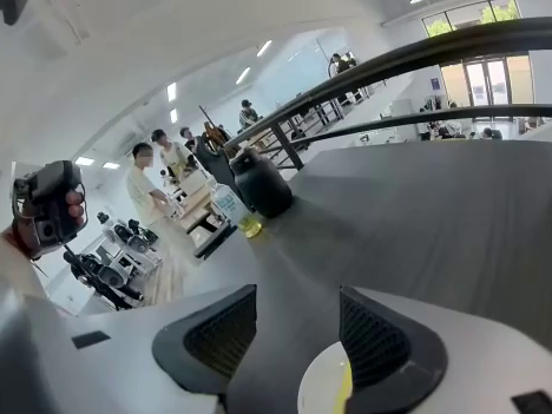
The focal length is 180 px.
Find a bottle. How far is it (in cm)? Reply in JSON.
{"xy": [225, 199], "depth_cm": 46.7}
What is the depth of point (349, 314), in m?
0.08
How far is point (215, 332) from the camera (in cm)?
6.0
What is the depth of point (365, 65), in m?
0.46
